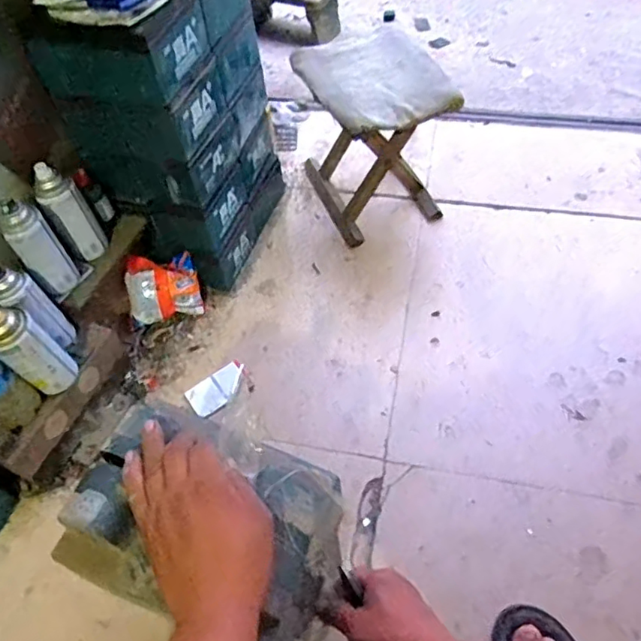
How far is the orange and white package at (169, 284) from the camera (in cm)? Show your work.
Endpoints: (127, 294), (199, 280)
Real size ≈ 13.3 cm
Size in the image = √((199 - 127)² + (294 - 280)²) = 73 px
Focal length ≈ 560 px
Distance from the camera = focal length × real size / size in the image = 560 × 13.3 / 73 = 102.0 cm
